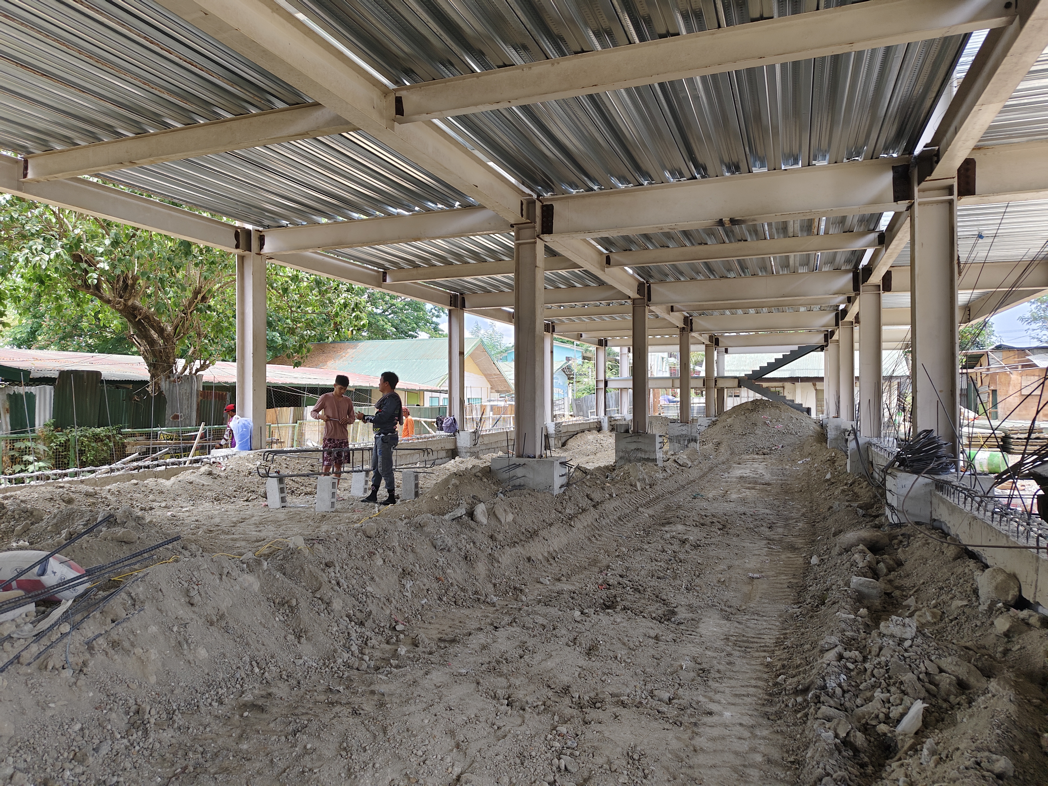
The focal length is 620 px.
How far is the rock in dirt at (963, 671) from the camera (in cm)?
383.2
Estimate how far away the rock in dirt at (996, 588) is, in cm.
457.4
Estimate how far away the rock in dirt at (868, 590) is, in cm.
583.2
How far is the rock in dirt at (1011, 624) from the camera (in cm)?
416.0
